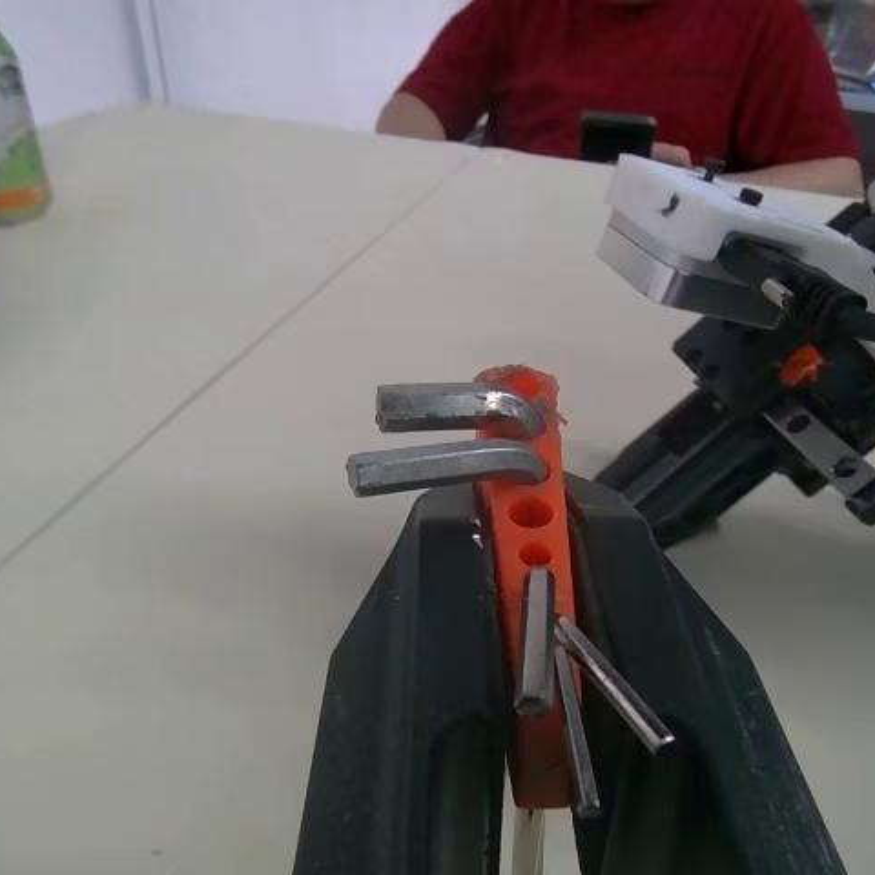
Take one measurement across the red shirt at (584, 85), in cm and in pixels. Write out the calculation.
Real size ~ 53.6 cm
Edges: (403, 85), (833, 85)
Size in pixels = 833 - 403 = 430 px
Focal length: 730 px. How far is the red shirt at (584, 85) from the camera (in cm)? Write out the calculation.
Depth = focal length * real size / size in pixels = 730 * 53.6 / 430 = 91.0 cm
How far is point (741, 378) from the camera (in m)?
0.198
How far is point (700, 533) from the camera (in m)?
0.242
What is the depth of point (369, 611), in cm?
7.0
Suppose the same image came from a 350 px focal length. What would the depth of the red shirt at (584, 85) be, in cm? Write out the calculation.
Depth = focal length * real size / size in pixels = 350 * 53.6 / 430 = 43.6 cm
